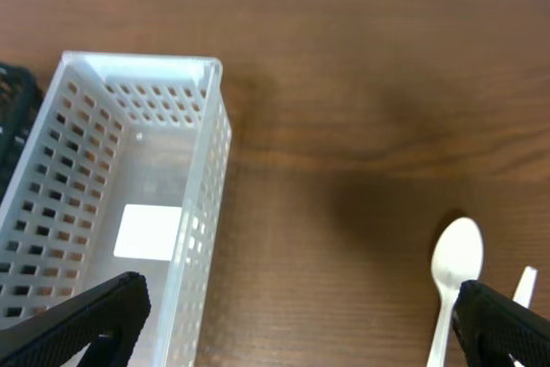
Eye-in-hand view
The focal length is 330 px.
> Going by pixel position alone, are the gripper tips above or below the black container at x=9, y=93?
below
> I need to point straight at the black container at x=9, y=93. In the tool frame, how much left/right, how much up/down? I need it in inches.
left: 9.2 inches, up: 1.1 inches
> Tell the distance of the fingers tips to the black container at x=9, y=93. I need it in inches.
12.0 inches
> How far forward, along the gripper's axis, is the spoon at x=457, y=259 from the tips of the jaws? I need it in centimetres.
14.2 centimetres
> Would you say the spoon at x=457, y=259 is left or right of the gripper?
right
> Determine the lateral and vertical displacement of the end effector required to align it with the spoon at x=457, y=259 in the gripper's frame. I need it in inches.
right: 4.9 inches, down: 3.7 inches
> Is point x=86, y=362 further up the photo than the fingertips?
no
